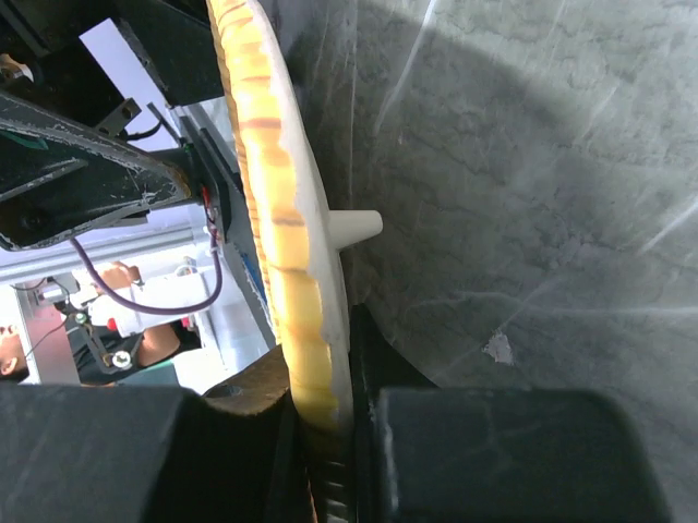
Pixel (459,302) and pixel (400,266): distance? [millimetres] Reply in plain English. The direct distance between pixel (459,302) and pixel (400,266) works out to 32 mm.
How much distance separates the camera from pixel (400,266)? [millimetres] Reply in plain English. Looking through the camera, pixel (400,266) is about 152 mm away.
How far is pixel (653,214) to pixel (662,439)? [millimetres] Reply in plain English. The vector from pixel (653,214) to pixel (662,439) has a length of 43 mm.
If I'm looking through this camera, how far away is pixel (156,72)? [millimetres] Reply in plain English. The distance from the camera to pixel (156,72) is 228 mm.
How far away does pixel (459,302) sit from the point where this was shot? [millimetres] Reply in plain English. Relative to the camera, pixel (459,302) sits at a depth of 126 mm.
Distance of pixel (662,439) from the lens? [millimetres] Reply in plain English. Looking through the camera, pixel (662,439) is about 80 mm away.
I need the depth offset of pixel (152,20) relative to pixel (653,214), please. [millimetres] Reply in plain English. The difference in camera distance, pixel (152,20) minus pixel (653,214), is 135 mm.
